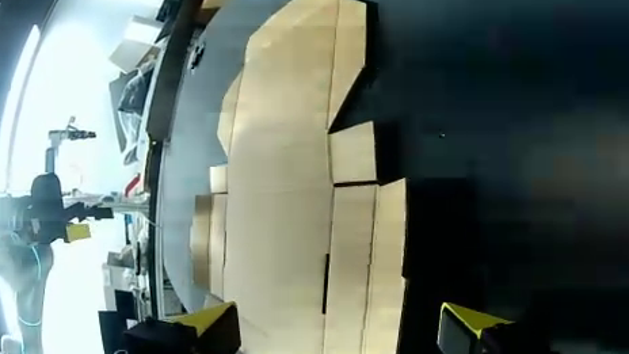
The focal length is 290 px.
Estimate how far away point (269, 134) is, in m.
0.274
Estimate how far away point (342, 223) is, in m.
0.192
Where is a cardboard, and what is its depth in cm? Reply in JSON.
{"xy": [351, 147], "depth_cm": 18.8}
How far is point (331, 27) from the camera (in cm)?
21.8
